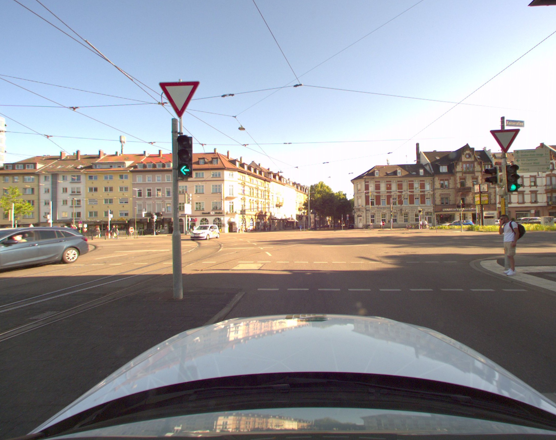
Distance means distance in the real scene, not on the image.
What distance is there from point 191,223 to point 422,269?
61426 millimetres

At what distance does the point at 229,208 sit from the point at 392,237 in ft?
141

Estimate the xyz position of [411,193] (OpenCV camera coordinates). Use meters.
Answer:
(29.96, -5.84, 53.19)

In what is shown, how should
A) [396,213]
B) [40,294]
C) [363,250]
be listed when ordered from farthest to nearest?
[396,213] > [363,250] > [40,294]

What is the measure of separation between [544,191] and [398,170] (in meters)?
32.3

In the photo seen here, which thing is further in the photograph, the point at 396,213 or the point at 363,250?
the point at 396,213

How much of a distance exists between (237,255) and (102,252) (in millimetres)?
9107

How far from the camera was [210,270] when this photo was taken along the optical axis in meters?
8.03

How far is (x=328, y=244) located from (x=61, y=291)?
42.4 feet

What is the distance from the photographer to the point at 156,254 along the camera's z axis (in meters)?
13.3

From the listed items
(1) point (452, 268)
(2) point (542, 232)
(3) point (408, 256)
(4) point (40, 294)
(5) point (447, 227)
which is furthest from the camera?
(5) point (447, 227)

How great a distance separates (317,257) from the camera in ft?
33.6

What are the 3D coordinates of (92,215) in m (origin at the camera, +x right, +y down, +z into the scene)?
(-41.52, -1.05, 61.93)

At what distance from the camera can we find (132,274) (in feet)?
25.8

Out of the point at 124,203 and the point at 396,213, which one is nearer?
the point at 396,213

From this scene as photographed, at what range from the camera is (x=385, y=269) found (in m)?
7.69

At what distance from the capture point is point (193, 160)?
5177 millimetres

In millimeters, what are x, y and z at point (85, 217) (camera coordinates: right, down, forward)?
(-43128, -582, 61950)

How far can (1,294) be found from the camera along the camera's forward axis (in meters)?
6.04

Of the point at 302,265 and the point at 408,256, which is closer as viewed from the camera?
the point at 302,265

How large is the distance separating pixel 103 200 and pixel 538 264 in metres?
72.5

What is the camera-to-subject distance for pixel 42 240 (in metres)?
10.1

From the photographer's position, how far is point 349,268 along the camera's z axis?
7.91 meters
